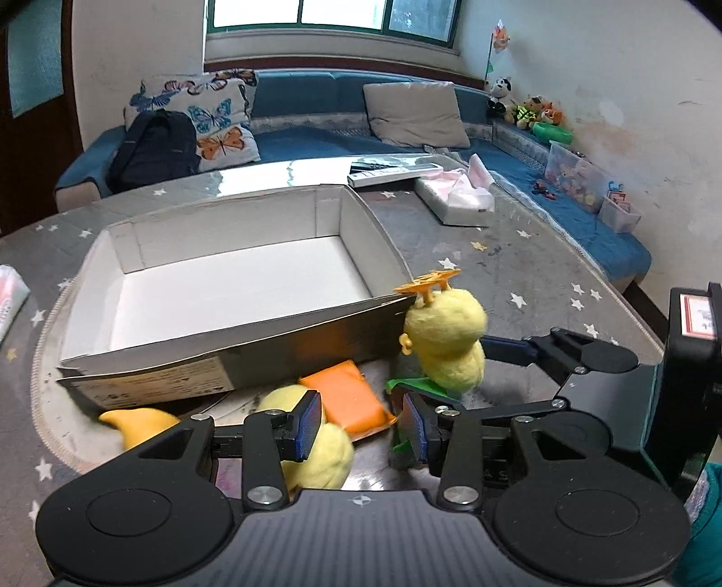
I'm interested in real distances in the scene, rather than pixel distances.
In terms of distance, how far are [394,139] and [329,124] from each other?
1.242ft

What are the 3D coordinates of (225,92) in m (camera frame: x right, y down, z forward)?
(-0.633, -1.038, 1.194)

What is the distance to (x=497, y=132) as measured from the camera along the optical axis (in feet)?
6.29

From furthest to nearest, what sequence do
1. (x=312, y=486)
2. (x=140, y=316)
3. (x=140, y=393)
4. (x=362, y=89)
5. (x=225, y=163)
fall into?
(x=362, y=89) → (x=225, y=163) → (x=140, y=316) → (x=140, y=393) → (x=312, y=486)

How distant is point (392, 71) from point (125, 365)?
2460 mm

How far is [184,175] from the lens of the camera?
3.536ft

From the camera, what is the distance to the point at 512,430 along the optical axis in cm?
8.8

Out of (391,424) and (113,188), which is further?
(113,188)

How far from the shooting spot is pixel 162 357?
0.598 feet

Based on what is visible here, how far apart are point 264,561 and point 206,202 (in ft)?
1.13

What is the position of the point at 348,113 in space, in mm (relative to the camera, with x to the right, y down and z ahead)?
(-88, -1182, 1677)

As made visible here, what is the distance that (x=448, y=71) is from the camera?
2003mm

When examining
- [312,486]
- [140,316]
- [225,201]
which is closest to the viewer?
[312,486]

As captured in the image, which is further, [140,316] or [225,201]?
[225,201]

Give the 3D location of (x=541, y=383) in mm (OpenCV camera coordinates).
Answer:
(172, 62, 288)

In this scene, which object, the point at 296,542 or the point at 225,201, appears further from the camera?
the point at 225,201

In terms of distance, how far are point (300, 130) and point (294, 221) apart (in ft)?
5.16

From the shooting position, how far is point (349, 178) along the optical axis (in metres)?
0.50

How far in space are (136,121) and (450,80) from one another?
7.094 feet

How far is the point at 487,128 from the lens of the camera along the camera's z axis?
1.96m

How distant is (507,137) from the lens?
186.0 centimetres

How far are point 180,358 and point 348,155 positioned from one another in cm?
148.0

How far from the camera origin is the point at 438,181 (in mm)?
481
